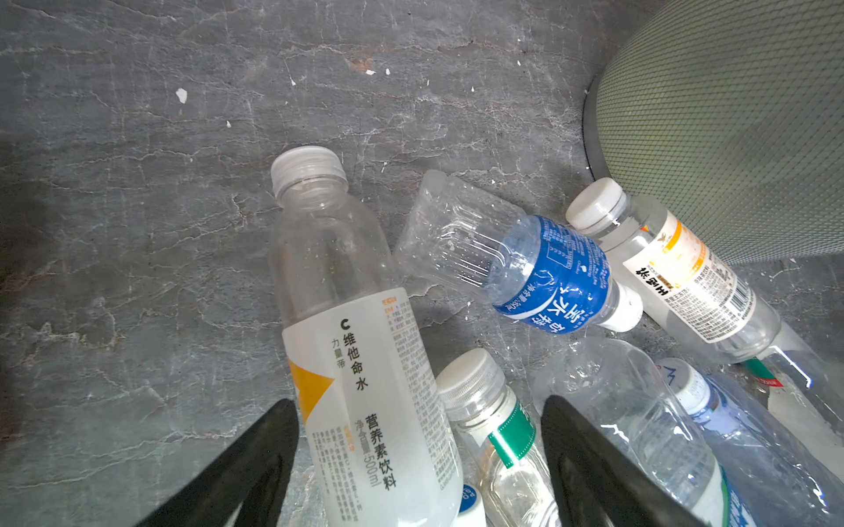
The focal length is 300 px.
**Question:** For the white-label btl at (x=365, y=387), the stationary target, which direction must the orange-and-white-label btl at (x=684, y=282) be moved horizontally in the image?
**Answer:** left

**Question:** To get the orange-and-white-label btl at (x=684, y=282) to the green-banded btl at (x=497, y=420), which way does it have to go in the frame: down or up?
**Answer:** down

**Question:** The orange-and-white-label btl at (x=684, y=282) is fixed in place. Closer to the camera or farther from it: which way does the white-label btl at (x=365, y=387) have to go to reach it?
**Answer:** farther

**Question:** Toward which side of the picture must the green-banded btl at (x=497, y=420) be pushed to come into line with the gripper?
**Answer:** left

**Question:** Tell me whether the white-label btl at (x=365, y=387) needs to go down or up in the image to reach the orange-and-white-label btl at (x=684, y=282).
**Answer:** up

